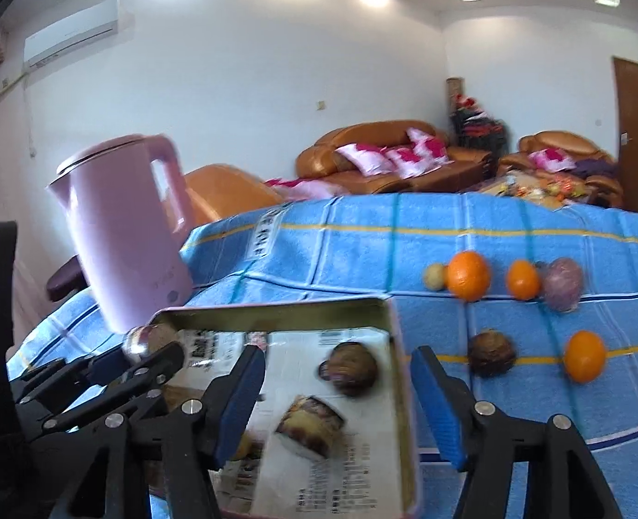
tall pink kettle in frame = Y
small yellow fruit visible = Y
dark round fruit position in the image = (349, 367)
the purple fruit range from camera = 174 mm
